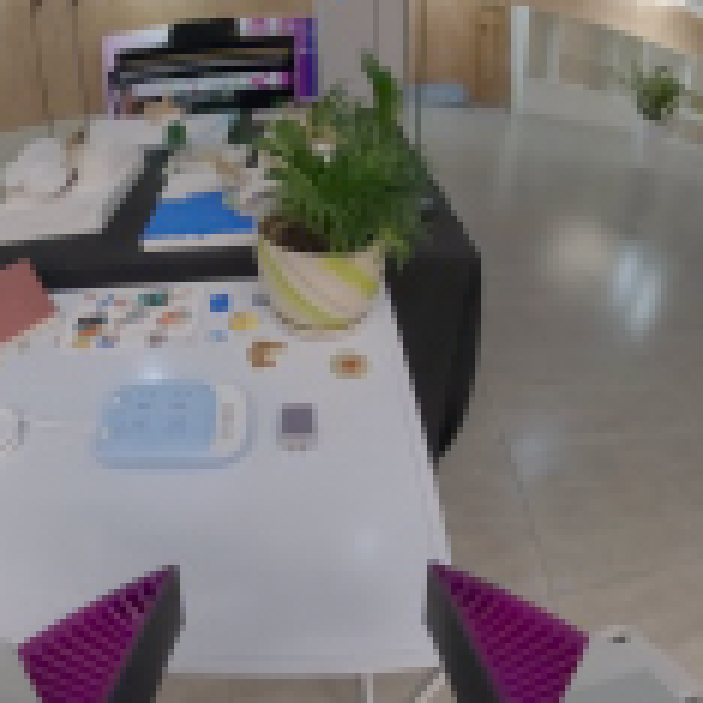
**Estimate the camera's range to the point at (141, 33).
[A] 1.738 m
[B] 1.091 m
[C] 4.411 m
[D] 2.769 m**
C

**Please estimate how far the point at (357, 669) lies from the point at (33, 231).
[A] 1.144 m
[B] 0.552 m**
A

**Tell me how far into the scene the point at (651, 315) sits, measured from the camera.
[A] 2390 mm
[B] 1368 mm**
A

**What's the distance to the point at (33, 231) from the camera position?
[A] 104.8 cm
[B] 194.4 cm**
A

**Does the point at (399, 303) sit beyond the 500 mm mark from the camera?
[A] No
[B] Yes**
B

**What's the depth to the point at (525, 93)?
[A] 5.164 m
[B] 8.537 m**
A

